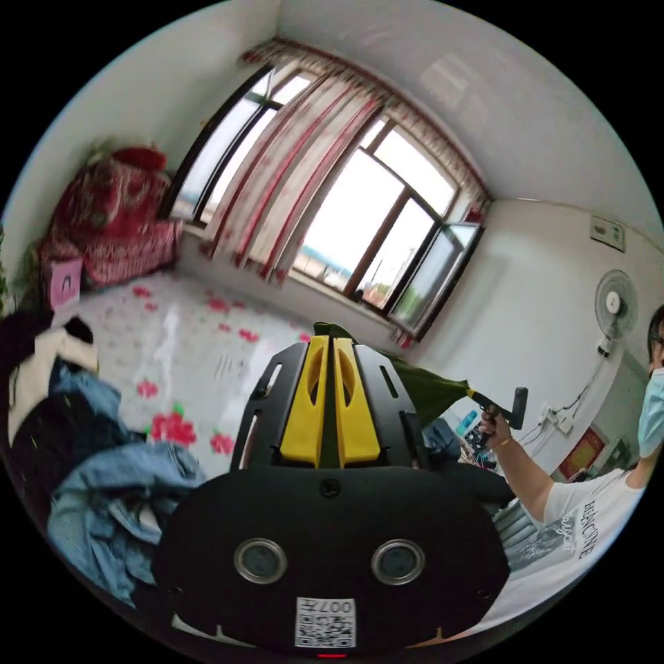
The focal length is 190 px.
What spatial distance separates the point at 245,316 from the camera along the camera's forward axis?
1.36 m

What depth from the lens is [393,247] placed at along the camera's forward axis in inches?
77.39

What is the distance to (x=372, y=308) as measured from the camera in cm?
220.9

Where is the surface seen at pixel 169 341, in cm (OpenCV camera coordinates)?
(-75.7, 1.4, 70.7)

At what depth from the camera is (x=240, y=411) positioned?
64.3 centimetres

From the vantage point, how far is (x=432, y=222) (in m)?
1.88

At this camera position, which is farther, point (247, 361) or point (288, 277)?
point (288, 277)

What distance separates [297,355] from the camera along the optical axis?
10.4 cm

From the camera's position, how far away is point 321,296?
5.890 ft

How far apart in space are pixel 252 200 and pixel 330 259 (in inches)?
37.22

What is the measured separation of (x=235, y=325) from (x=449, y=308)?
2.06 m

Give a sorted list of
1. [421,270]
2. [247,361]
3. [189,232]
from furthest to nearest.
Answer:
[421,270] > [189,232] > [247,361]

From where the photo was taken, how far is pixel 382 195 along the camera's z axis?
1.66m

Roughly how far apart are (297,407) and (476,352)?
79.46 inches

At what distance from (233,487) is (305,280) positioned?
1831 millimetres

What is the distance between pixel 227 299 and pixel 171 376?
1.01 meters

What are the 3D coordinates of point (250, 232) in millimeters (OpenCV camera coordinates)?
(-667, -843, 1336)

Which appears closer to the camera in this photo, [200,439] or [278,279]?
[200,439]

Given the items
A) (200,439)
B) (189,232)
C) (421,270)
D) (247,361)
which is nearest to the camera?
(200,439)

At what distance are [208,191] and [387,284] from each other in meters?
2.14

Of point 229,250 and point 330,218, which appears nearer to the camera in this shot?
point 229,250

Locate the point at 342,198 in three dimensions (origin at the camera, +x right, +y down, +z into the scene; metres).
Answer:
(0.077, -1.351, 1.615)

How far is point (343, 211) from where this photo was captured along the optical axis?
1682mm
